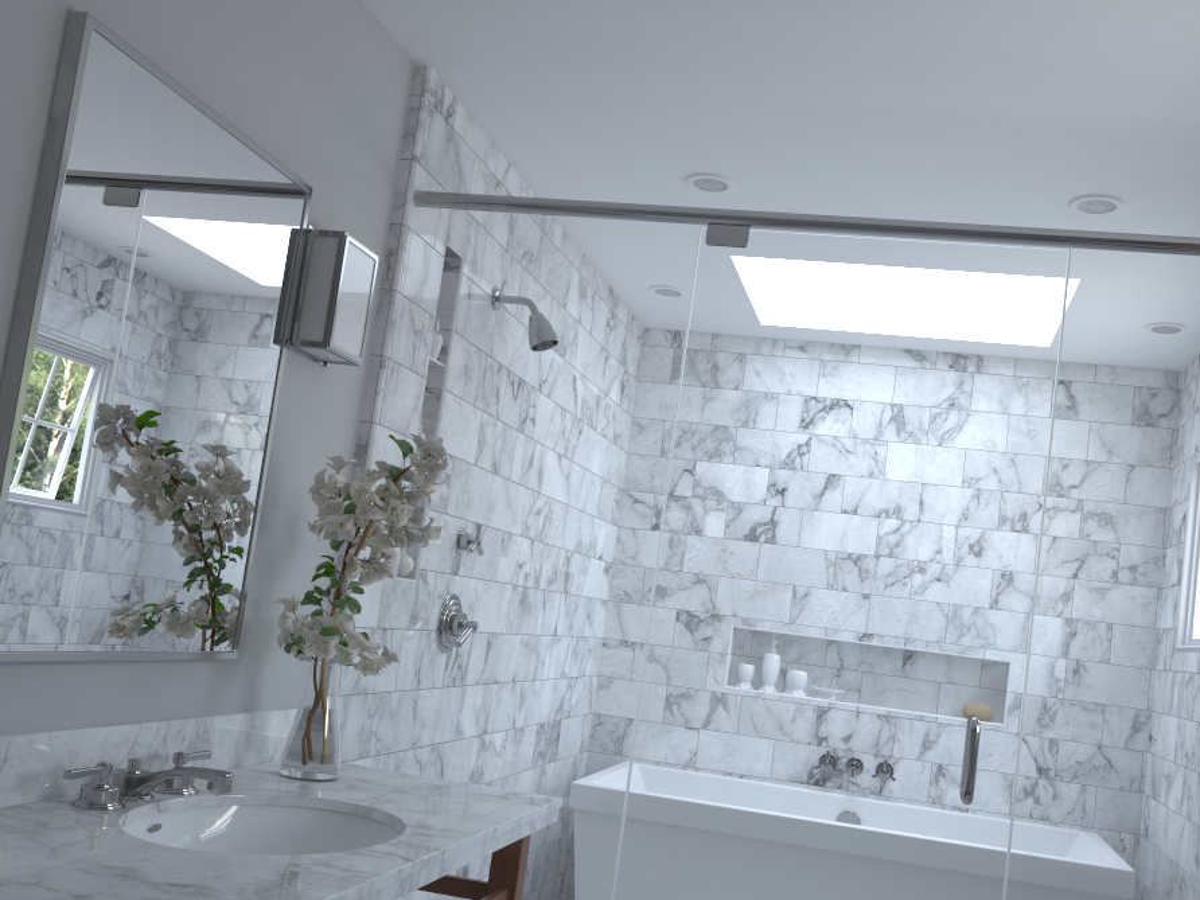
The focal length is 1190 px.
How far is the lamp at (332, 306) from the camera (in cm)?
257.0
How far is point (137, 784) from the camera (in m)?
1.98
